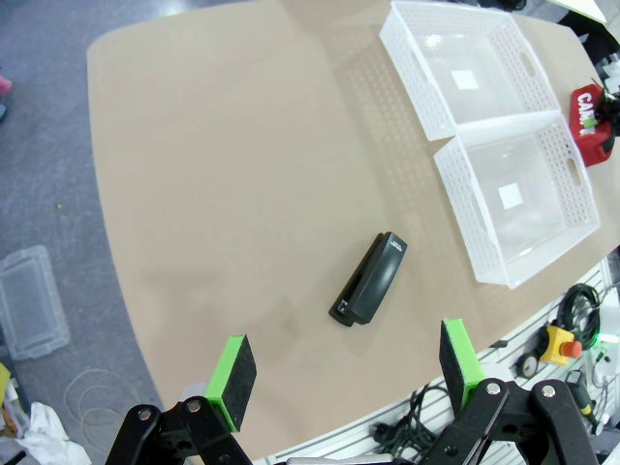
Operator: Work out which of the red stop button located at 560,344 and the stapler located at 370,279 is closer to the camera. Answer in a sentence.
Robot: In the depth comparison of the red stop button located at 560,344 and the stapler located at 370,279, the closer one is the stapler.
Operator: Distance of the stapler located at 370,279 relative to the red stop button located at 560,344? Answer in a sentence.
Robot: The distance of the red stop button located at 560,344 from the stapler located at 370,279 is about 55.5 centimeters.
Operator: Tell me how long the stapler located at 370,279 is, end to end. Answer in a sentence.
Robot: Along its longest axis, the stapler located at 370,279 measures 12.0 centimeters.
